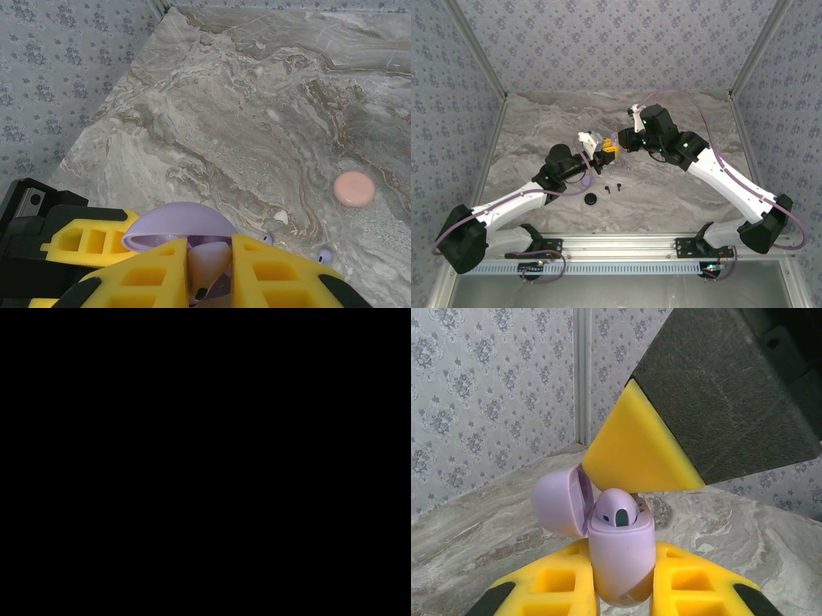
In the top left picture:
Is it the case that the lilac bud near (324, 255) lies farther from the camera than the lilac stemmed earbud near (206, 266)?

Yep

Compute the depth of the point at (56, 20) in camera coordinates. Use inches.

About 22.3 in

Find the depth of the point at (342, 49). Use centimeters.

About 45.0 cm

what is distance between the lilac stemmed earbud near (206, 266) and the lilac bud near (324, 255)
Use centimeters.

About 29.2 cm

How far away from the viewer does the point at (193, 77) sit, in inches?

About 22.2 in

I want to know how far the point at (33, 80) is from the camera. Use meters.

About 0.570 m

